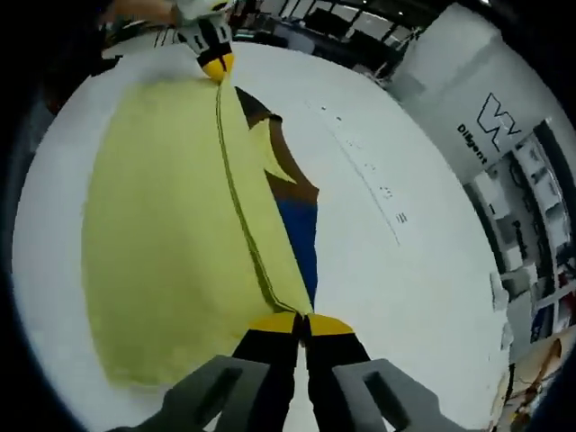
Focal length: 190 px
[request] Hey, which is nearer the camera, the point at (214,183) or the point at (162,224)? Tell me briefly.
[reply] Should be the point at (162,224).
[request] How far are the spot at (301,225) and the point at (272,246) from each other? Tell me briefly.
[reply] About 3.9cm apart.
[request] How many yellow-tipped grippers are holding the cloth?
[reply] Two yellow-tipped grippers are holding it.
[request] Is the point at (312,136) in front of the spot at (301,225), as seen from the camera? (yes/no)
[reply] no
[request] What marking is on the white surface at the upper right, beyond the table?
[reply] It has a large dark letter W with smaller dark lettering beneath it.
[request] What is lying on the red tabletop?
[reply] The tabletop is white, with folded fabric on it.
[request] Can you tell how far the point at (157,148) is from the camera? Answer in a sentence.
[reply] Its depth is about 13.8cm.
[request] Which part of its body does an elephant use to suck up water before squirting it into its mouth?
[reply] An elephant uses its trunk to suck up water.
